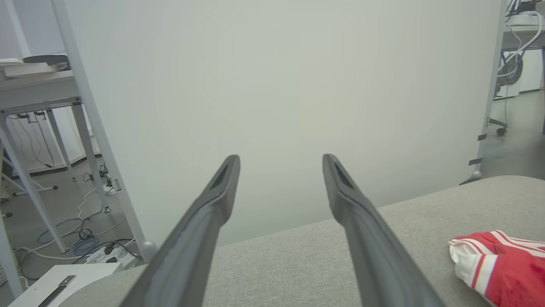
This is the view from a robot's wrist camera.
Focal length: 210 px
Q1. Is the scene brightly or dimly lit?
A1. Brightly and evenly lit

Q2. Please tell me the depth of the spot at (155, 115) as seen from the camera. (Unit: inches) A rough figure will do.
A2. 20

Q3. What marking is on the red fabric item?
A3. White stripes

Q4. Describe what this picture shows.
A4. Two gripper fingers point over a grey surface toward a plain pale panel, with a red and white piece of fabric at the right and tables and cables in the background.

